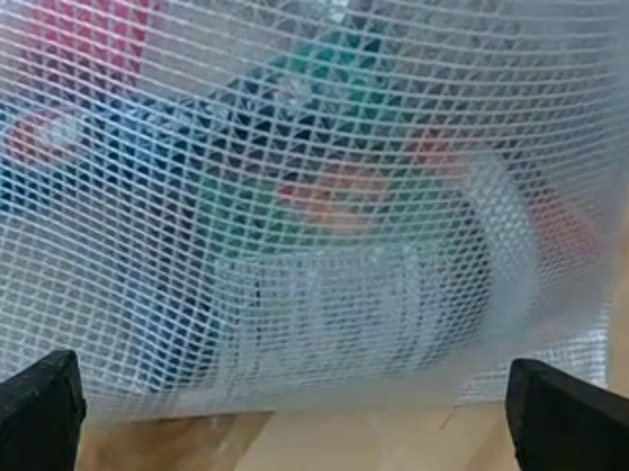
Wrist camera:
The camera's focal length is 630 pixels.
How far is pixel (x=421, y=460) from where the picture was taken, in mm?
Roughly 231 mm from the viewpoint.
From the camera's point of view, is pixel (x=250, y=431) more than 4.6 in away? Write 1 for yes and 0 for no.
1
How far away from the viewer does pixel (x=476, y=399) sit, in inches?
9 in from the camera.
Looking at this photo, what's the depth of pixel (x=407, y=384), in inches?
Maybe 9 in.
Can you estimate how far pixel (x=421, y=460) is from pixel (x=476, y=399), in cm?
It comes to 3 cm.
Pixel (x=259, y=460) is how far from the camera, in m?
0.21 m from the camera.
